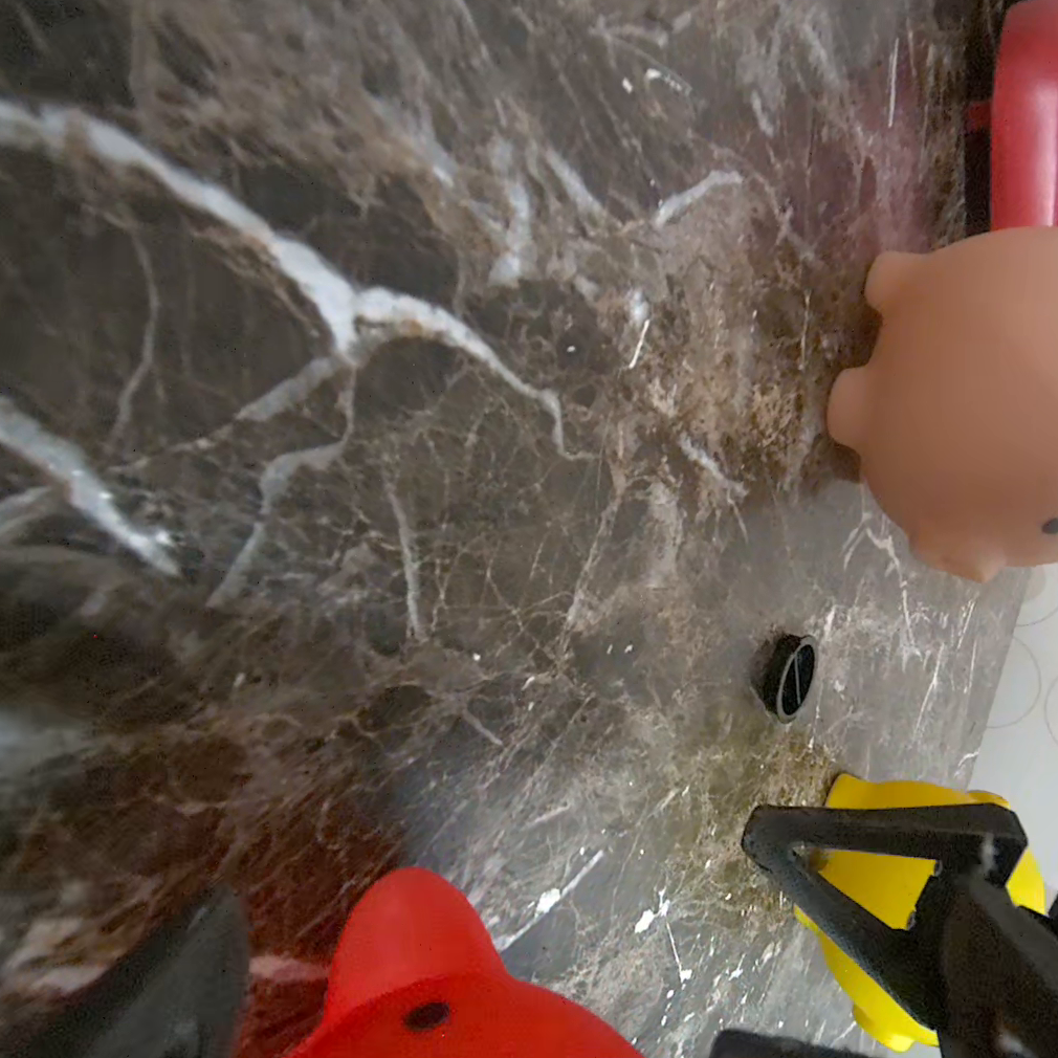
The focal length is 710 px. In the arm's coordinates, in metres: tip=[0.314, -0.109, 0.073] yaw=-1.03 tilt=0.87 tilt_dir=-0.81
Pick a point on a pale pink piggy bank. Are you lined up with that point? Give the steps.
Pale pink piggy bank: at (1015, 435)
Spot straight below the gripper: (337, 741)
Error right in the picture ≈ 0.201 m
Error up in the picture ≈ 0.036 m
Picture right, in the arm's axes = (cos(yaw), sin(yaw)) = (cos(-1.03), sin(-1.03)) = (0.515, -0.857)
Picture up, in the arm's axes = (-sin(yaw), cos(yaw)) = (0.857, 0.515)
Move = error right × picture right + error up × picture up = 0.201 × (0.515, -0.857) + 0.036 × (0.857, 0.515) = (0.134, -0.154) m
Target = tip + move = (0.314, -0.109) + (0.134, -0.154) = (0.448, -0.263) m
Length of the move = √(0.134² + (-0.154)²) = 0.204 m
Lined up (within 0.02 m)? 0.204 ≥ 0.02, so no
